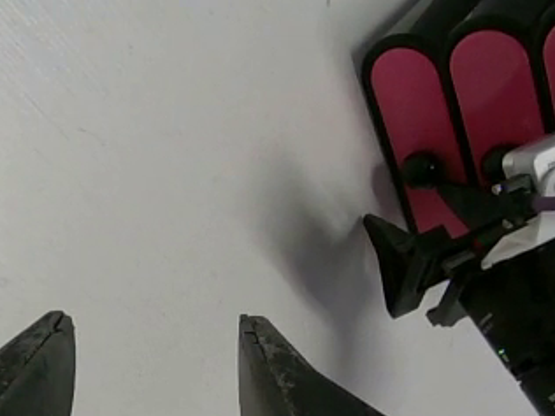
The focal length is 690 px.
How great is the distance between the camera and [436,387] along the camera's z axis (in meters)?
0.624

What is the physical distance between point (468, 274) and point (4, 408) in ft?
1.225

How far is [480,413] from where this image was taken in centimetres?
70.1

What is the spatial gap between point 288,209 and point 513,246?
0.441 feet

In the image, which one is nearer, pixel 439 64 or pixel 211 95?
pixel 211 95

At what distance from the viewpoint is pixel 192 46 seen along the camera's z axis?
0.386m

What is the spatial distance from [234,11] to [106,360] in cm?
21.8

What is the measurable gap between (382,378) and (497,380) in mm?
248

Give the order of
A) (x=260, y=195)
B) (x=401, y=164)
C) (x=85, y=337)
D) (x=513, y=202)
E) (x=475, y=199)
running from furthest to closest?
(x=401, y=164) → (x=475, y=199) → (x=260, y=195) → (x=513, y=202) → (x=85, y=337)

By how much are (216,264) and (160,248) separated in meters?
0.046

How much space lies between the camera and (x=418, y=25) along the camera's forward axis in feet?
1.652

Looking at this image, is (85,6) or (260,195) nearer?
(85,6)

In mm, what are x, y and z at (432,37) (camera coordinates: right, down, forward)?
(103, -114, 490)

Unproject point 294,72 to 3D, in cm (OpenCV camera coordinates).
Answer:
(1.0, -8.8, 46.3)

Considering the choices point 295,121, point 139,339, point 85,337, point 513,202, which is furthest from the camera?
point 295,121

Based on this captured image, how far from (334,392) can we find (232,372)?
31.4 centimetres

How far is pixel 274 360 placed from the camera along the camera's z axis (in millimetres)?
111

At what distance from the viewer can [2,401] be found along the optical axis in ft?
0.288

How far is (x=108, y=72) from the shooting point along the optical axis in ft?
1.103

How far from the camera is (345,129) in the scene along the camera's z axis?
51.1 cm

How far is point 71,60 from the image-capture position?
0.318m

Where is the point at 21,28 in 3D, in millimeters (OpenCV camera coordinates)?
(-113, -79, 297)
